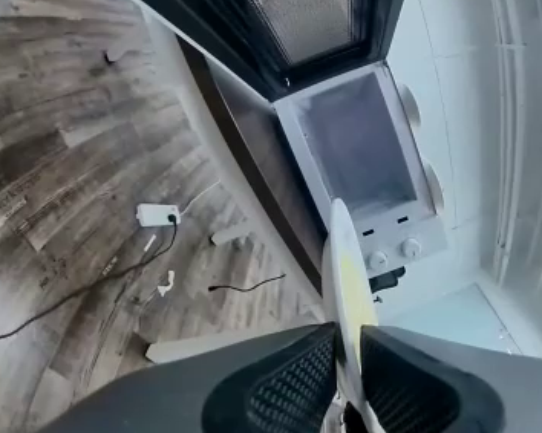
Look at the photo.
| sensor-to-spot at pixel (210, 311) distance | 114.5 cm |
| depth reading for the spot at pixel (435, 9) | 132.9 cm |
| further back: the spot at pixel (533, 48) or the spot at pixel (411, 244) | The spot at pixel (533, 48) |
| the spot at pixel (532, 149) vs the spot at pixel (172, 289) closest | The spot at pixel (172, 289) |
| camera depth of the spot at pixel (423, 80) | 173.7 cm |
